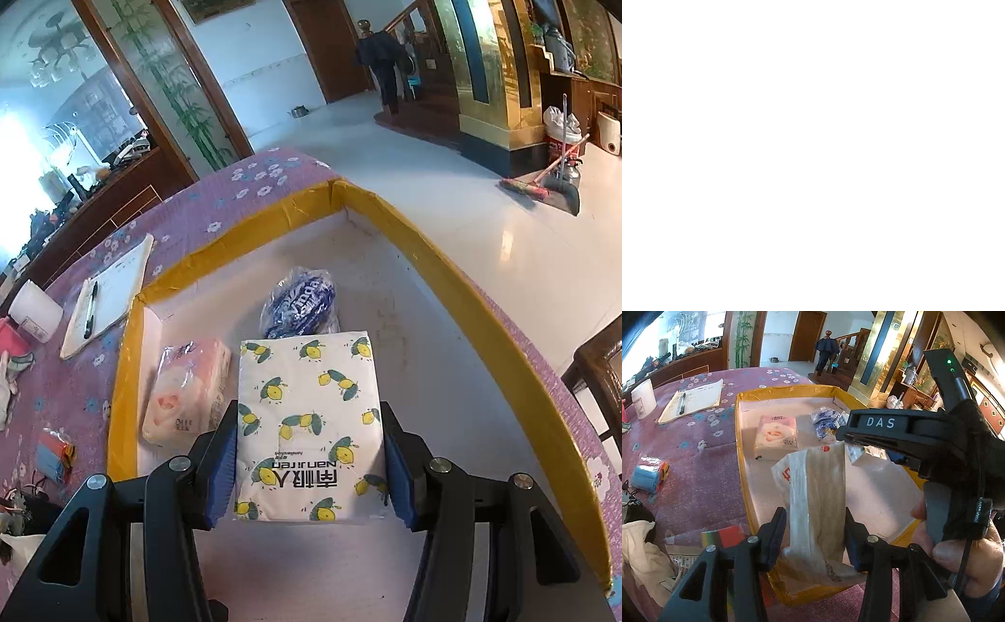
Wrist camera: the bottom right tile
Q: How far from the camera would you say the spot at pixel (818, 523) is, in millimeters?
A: 88 mm, roughly.
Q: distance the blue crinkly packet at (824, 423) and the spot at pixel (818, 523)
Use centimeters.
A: Looks like 17.4 cm.
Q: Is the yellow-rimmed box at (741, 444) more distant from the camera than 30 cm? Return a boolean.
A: False
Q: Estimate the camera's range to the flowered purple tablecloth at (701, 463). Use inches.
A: Looks like 6.4 in.
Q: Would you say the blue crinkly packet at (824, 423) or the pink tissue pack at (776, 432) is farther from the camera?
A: The more distant is the blue crinkly packet.
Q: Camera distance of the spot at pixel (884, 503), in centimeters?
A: Roughly 17.6 cm.
